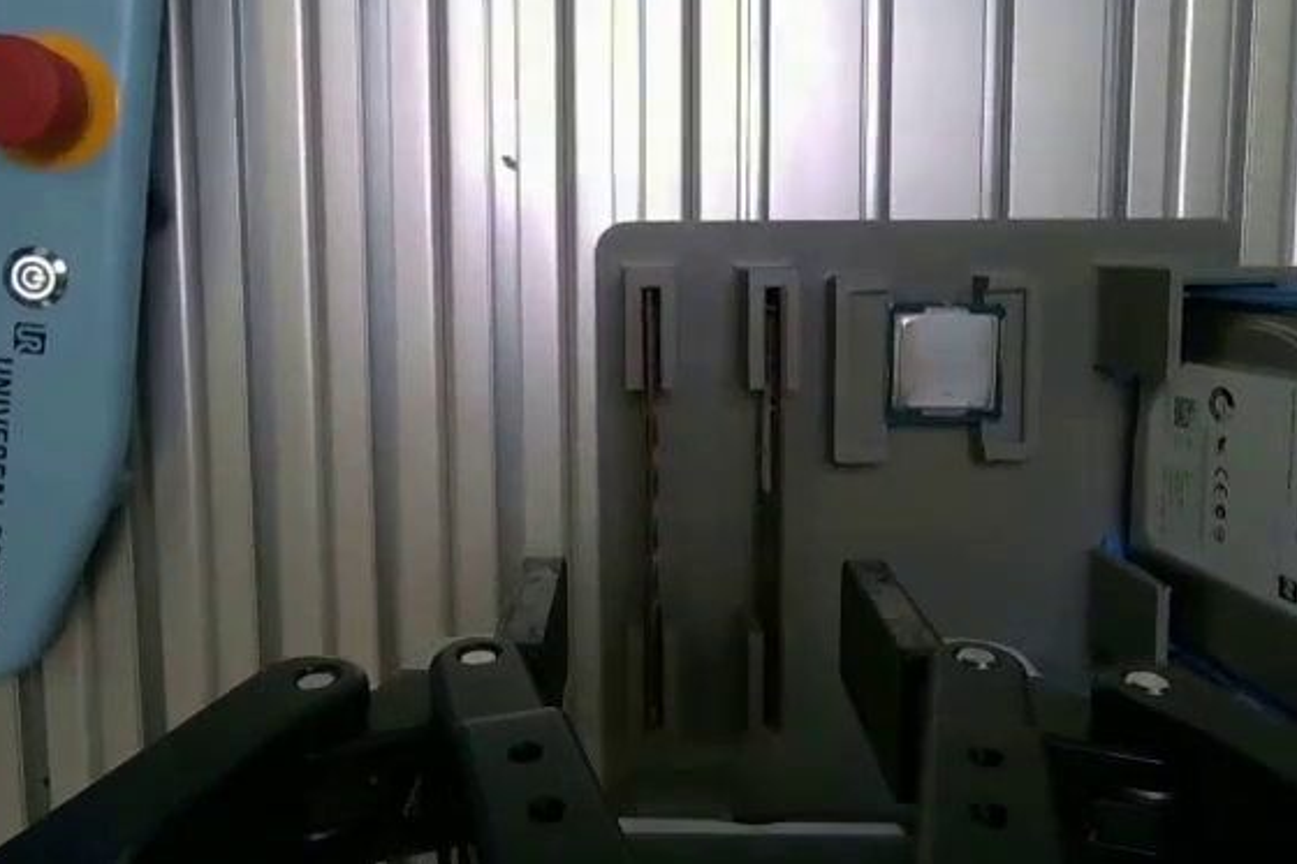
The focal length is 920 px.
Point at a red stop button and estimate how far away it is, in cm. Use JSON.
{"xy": [17, 91], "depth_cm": 23.3}
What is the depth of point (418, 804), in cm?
10.3
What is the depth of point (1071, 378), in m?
0.292
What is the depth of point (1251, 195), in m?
0.297
